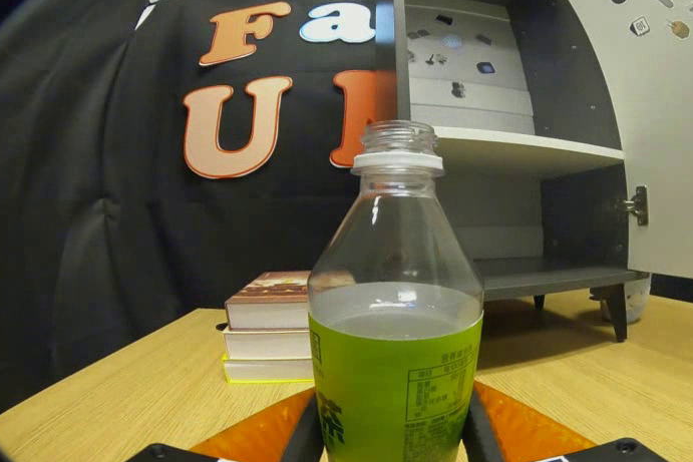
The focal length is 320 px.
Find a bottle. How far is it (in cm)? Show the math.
Location: (395, 287)
Opposite edges: (310, 322), (480, 322)
Apparent span = 480 - 310 = 170 px
Physical span ≈ 5.6 cm
Depth = focal length · physical span / apparent span = 320 · 5.6 / 170 = 10.5 cm
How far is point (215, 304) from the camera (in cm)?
77.5
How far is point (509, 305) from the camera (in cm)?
68.9
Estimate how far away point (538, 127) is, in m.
0.648
